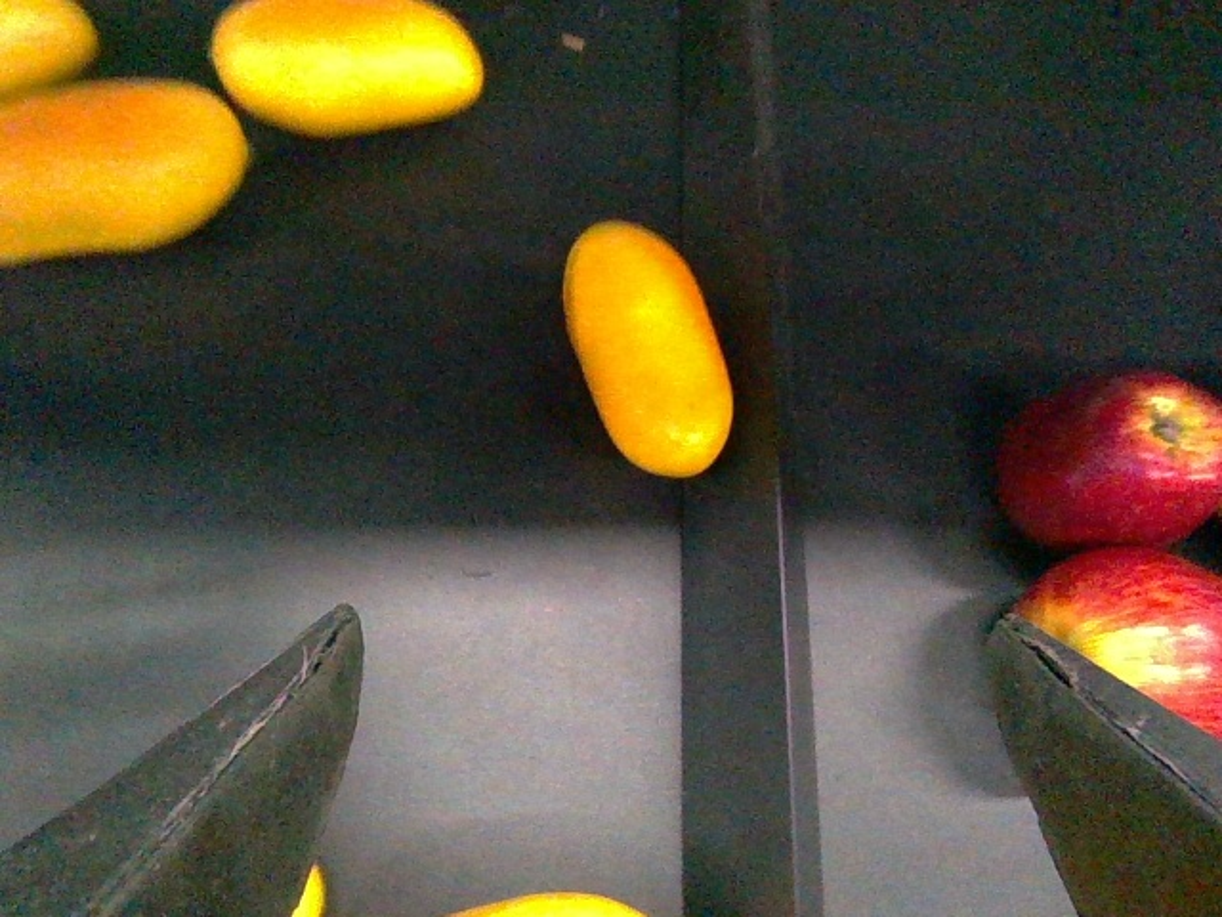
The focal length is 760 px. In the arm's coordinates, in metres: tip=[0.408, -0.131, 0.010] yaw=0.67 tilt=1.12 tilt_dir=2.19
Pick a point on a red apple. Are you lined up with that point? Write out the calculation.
Red apple: at (1110, 459)
Going straight down, the gripper lands at: (560, 846)
Offset right in the image ~ 0.190 m
Offset up in the image ~ 0.122 m
Image right, in the arm's axes = (cos(yaw), sin(yaw)) = (cos(0.67), sin(0.67)) = (0.784, 0.621)
Image up, in the arm's axes = (-sin(yaw), cos(yaw)) = (-0.621, 0.784)
Move = offset right * image right + offset up * image up = 0.190 * (0.784, 0.621) + 0.122 * (-0.621, 0.784) = (0.073, 0.214) m
Goal = tip + move = (0.408, -0.131) + (0.073, 0.214) = (0.481, 0.083) m
Distance to move = sqrt(0.073**2 + 0.214**2) = 0.226 m
Lined up (within 0.02 m)? 0.226 >= 0.02, so no
